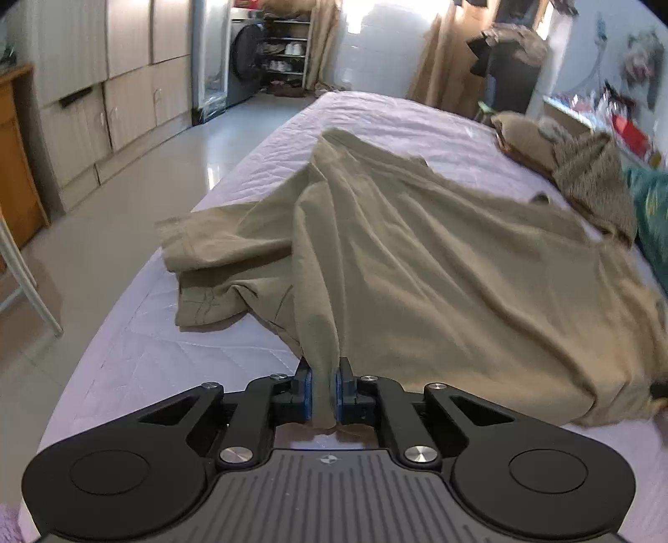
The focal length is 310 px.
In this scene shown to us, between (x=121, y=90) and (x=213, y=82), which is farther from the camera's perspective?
(x=213, y=82)

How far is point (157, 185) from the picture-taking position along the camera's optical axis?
3.955 feet

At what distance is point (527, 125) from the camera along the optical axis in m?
0.476

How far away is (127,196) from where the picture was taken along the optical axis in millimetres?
1120

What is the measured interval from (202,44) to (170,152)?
0.761 metres

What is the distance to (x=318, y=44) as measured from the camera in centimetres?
225.4

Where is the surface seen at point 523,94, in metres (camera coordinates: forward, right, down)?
(1.425, 1.228, -1.227)

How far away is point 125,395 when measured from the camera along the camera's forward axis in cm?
15.4

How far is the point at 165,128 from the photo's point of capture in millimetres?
1472

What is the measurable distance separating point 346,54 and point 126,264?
2757 mm

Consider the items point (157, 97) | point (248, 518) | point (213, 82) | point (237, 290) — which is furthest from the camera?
point (213, 82)

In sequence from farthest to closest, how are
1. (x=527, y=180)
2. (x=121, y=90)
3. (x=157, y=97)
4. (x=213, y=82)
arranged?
1. (x=213, y=82)
2. (x=157, y=97)
3. (x=121, y=90)
4. (x=527, y=180)

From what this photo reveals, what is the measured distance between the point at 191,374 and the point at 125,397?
4.9cm

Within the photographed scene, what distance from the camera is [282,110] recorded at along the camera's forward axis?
83.74 inches

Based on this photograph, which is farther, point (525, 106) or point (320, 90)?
point (320, 90)

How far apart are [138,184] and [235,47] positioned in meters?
1.405

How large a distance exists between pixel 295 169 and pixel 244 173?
6.1cm

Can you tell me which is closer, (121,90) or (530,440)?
(530,440)

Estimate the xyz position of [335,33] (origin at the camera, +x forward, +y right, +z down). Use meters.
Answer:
(2.196, 0.036, -2.358)

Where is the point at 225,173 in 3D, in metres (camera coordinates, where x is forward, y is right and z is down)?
(1.329, -0.496, -0.524)

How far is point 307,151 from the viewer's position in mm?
381

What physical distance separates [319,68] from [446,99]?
1.224 m

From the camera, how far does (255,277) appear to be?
200 mm
